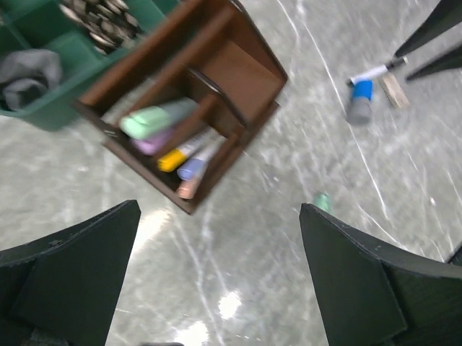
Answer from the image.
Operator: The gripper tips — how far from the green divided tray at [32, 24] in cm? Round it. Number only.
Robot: 37
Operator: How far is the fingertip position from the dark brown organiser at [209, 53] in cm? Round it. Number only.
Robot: 22
